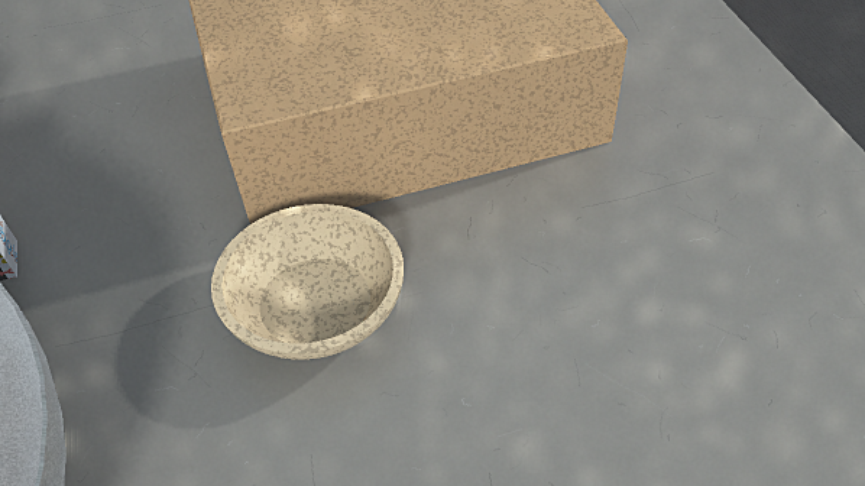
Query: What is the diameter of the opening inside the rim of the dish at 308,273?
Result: About 6.1 centimeters.
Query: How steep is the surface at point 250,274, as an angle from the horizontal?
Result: About 53°.
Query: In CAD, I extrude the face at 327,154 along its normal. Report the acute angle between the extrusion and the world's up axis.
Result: About 90°.
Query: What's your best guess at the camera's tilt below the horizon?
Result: About 49°.
